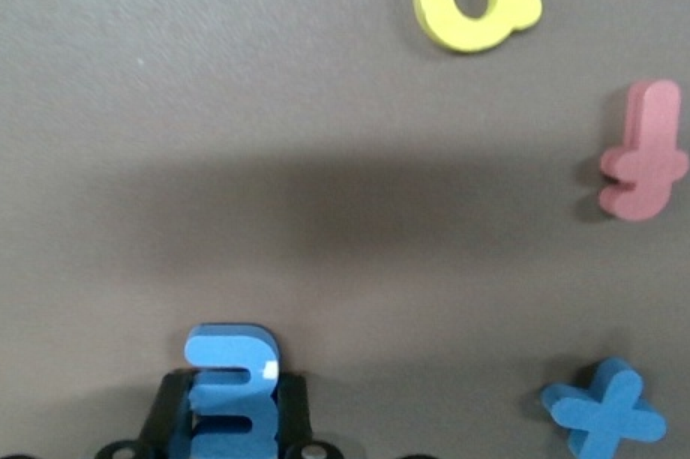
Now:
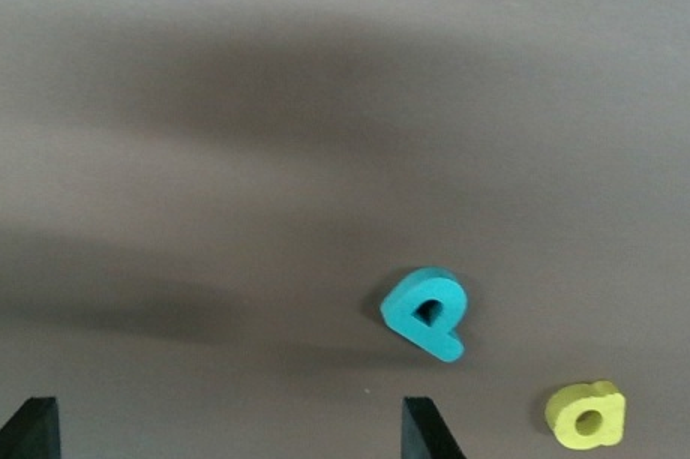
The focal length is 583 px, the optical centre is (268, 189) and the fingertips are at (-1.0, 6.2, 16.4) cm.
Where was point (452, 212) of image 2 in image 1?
out of view
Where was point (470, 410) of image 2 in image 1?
[286, 34]
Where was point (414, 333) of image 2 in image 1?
out of view
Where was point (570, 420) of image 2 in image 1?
out of view
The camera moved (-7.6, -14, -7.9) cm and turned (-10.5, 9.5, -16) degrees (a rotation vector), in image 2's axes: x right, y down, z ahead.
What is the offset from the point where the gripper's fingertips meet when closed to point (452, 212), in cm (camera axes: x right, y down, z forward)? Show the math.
In image 1: out of view, so can't triangulate
Estimated depth ≈ 18.3 cm
Right of the camera = (x − centre x) × depth / focal length = (452 − 268) × 18.3 / 583 = 5.8 cm
Down from the camera = (y − centre y) × depth / focal length = (212 − 189) × 18.3 / 583 = 0.7 cm
Offset = (right, down, depth) − fingertips = (5.8, 0.7, 18.3) − (-1.0, 6.2, 16.4) = (6.8, -5.5, 1.9) cm
Between the fingers? no
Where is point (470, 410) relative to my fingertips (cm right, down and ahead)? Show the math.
In image 1: (286, 34)
Lens distortion: small
Corrected for the turn = (286, 34) rotated by (10.5, -9.5, 16) degrees = (249, -89)
Shift in y = -89 − 410 = -499 px
Pixels from centre = -89 − 189 = -278 px
Depth = (focal length × move down − pixels from centre × move ahead) / shift = (583 × (-14) − (-278) × (-7.9)) / (-499) = (-8162 − 2196.2) / (-499) = -10358.2 / (-499) = 20.8 cm
Right of the camera = (x − centre x) × depth / focal length = (470 − 268) × 20.8 / 583 = 7.2 cm
Down from the camera = (y − centre y) × depth / focal length = (410 − 189) × 20.8 / 583 = 7.9 cm
Offset = (right, down, depth) − fingertips = (7.2, 7.9, 20.8) − (-1.0, 6.2, 16.4) = (8.2, 1.7, 4.4) cm
Between the fingers? no
